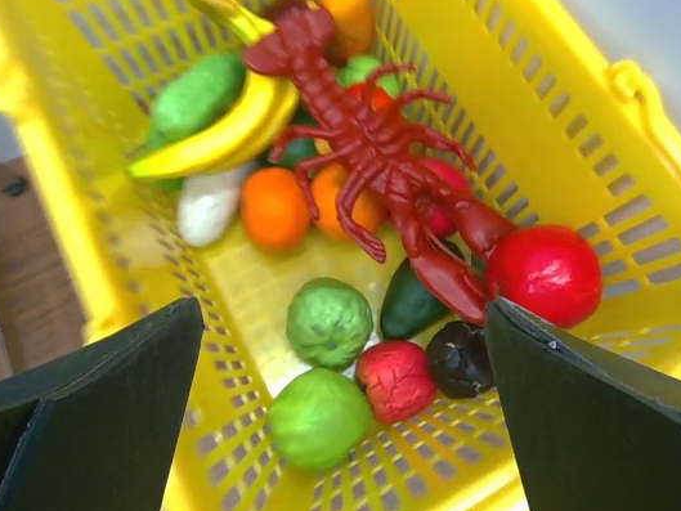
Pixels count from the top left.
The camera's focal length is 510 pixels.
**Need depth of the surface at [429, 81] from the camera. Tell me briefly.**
17.9in from the camera.

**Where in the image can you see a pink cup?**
This image doesn't seem to have a pink cup in it.

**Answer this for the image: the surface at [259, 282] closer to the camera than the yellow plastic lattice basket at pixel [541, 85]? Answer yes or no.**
No

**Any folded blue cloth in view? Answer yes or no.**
No

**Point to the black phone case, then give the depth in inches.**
I can't spot any black phone case.

